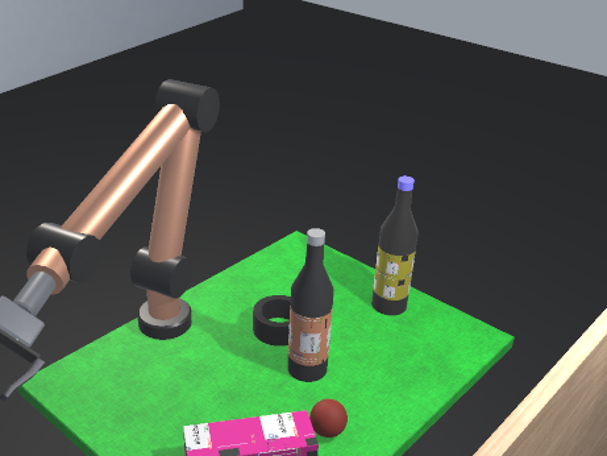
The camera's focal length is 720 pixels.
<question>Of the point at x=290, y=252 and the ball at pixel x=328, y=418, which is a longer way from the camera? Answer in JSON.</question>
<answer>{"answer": "point at x=290, y=252"}</answer>
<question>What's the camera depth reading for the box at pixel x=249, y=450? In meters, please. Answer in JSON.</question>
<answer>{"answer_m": 1.10}</answer>
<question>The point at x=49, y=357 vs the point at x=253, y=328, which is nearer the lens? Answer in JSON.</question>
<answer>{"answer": "point at x=253, y=328"}</answer>
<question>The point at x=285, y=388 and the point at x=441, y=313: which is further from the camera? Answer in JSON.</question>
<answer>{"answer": "point at x=441, y=313"}</answer>
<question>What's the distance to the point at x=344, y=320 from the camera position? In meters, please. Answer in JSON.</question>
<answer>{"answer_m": 1.50}</answer>
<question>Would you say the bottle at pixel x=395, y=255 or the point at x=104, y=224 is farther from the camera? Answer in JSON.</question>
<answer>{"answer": "bottle at pixel x=395, y=255"}</answer>
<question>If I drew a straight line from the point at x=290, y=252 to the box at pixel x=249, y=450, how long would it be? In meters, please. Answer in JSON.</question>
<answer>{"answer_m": 0.68}</answer>
